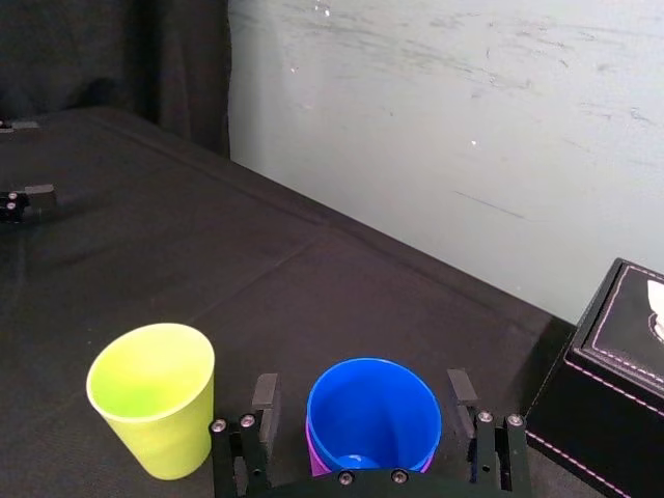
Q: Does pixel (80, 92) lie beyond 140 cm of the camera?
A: No.
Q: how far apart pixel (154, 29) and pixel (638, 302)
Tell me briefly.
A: About 85 cm, straight-line.
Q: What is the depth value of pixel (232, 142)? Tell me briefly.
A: 104 cm, roughly.
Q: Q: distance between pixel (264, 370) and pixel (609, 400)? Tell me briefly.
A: It's about 23 cm.
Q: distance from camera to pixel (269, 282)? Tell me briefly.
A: Close to 40 cm.
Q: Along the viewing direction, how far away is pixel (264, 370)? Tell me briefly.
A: I'd say 32 cm.
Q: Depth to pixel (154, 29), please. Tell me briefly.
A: I'd say 75 cm.
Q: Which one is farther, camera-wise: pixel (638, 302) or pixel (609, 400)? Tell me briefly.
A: I think pixel (638, 302).
